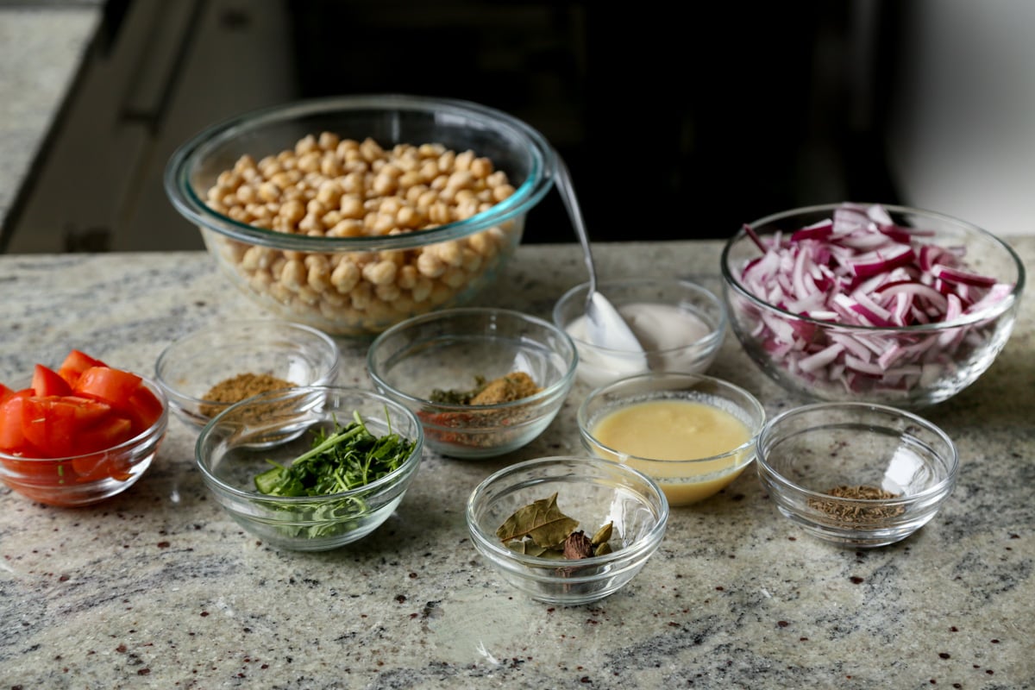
Taking 200 centimeters as the threshold, is the bowl of ground coriander at (476,378) beyond it from the camera? Yes or no?
no
is the bowl of chickpeas at (360,203) nearer to camera compared to the bowl of chopped cilantro at (310,465)
Yes or no?
no
How much distance separates the camera from the small glass bowl at (864,347) (cm)?
84.6 centimeters
What's the camera's distance to the bowl of sliced red onion at (870,302) (cm)?
86.4 centimeters
Depth comparison between the surface at (473,318) and the surface at (129,429): which is farther?
the surface at (473,318)
